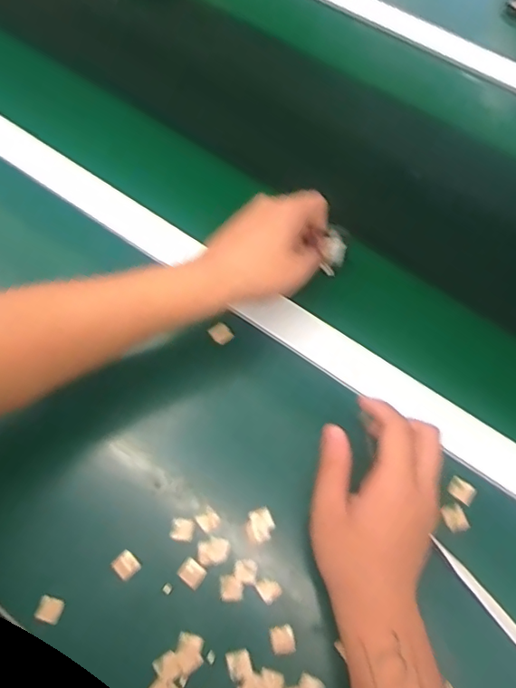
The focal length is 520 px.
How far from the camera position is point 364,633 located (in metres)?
0.326

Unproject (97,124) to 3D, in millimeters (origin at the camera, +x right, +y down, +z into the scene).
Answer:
(-269, -368, 878)

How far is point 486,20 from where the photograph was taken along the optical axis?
705 millimetres

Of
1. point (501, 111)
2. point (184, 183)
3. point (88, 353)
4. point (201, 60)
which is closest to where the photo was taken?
point (88, 353)

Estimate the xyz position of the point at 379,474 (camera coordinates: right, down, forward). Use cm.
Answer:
(8.1, 8.7, 34.7)

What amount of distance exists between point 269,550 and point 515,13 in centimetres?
74.1

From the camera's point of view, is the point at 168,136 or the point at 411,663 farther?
the point at 168,136

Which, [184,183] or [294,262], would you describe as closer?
[294,262]

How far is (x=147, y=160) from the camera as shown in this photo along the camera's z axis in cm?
95.4

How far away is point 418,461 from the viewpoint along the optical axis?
0.359 m

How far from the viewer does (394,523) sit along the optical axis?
1.108ft

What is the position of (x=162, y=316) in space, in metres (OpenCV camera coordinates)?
(-0.073, -0.021, 0.399)

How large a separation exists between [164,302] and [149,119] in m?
0.644

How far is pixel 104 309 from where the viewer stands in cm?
37.6

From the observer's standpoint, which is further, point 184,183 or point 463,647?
point 184,183

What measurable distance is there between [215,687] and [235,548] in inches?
3.63

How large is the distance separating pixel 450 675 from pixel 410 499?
0.204m

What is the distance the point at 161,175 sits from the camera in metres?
0.974

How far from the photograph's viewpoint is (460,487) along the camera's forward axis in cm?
42.6

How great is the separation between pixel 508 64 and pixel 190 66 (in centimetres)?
49.9

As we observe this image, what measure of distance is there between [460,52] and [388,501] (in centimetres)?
59.7

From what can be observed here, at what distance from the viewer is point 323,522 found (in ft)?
1.157

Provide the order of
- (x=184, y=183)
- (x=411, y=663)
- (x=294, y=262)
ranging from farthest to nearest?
1. (x=184, y=183)
2. (x=294, y=262)
3. (x=411, y=663)
